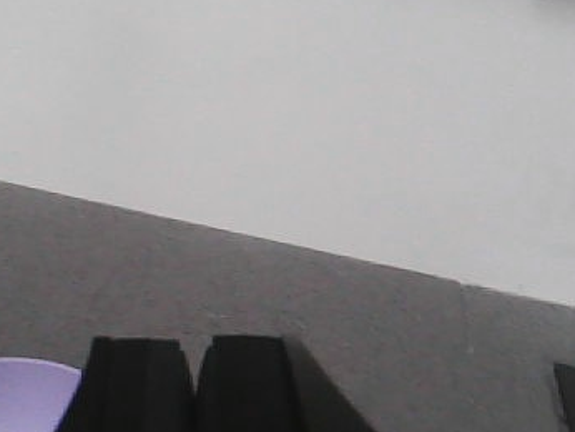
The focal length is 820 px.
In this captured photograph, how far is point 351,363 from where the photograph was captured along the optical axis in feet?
1.931

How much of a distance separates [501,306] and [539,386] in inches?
4.02

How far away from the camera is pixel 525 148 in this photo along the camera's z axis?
2.201 feet

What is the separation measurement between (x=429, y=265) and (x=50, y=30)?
0.383m

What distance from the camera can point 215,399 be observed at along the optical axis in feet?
0.322

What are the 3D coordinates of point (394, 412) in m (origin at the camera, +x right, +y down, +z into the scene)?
(0.067, 0.126, 0.547)

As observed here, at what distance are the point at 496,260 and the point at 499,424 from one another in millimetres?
185

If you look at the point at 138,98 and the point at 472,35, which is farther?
the point at 138,98

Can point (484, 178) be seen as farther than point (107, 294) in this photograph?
Yes

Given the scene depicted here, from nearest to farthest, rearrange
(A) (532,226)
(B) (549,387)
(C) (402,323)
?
(B) (549,387) → (C) (402,323) → (A) (532,226)

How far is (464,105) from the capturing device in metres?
0.664

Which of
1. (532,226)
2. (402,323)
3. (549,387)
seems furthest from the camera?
(532,226)

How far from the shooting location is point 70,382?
43.5 centimetres

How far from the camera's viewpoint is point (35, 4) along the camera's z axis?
2.240 ft

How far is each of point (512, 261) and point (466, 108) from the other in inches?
5.39

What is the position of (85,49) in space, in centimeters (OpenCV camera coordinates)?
(-17.4, -14.5, 69.2)

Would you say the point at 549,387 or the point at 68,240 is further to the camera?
the point at 68,240

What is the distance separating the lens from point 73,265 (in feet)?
2.105

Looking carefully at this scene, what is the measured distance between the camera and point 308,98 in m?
0.680

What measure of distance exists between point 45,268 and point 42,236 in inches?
2.05

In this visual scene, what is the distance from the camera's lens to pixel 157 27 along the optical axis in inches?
26.59

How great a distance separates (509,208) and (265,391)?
2.025 ft

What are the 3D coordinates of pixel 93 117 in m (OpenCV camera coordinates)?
(-0.172, -0.088, 0.716)
